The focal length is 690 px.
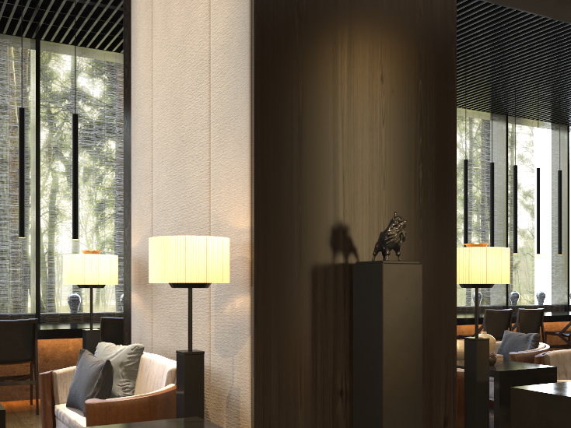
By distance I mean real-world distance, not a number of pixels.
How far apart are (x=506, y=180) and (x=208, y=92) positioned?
28.9 feet

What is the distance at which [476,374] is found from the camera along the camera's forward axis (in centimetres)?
396

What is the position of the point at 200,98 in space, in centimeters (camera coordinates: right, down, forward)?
(-48, -64, 394)

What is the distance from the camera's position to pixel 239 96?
3.49 m

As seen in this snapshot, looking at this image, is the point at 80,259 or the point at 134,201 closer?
the point at 80,259

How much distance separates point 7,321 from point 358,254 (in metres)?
3.54

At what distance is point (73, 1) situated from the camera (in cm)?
708

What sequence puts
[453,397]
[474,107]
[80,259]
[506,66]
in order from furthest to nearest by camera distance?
[474,107] → [506,66] → [80,259] → [453,397]

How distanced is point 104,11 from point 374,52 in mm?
4458

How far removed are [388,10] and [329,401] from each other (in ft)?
6.71

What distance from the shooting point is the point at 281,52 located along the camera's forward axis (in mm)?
3395

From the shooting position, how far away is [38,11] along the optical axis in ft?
25.8

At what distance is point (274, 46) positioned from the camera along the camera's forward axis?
338 cm

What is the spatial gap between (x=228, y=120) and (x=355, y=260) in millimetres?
967

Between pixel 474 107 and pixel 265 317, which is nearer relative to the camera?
pixel 265 317

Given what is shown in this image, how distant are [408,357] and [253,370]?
741 mm

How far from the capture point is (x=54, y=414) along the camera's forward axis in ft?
14.1

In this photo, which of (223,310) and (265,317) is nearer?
(265,317)

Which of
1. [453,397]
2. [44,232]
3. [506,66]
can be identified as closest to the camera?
[453,397]

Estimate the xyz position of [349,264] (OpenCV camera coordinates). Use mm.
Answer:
(323, 254, 3482)

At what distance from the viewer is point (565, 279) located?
40.2 feet

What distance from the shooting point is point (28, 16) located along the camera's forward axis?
25.2ft

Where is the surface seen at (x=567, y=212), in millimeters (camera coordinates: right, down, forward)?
(4940, -18, 12337)
